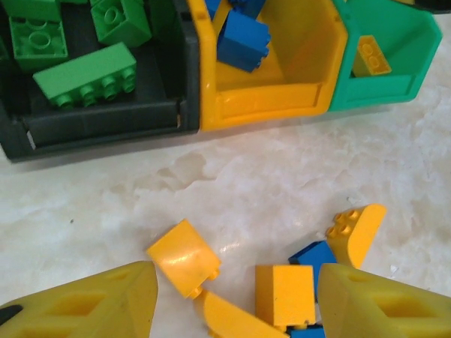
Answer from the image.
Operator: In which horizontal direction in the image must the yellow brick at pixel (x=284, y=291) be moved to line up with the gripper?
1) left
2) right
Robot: 1
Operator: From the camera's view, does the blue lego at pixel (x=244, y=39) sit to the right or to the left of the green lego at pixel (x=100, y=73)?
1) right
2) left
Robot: 1
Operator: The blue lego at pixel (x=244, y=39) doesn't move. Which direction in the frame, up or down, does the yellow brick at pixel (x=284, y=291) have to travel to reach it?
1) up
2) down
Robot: 1
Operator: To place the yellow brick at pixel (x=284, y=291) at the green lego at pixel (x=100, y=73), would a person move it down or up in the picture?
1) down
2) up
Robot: 2
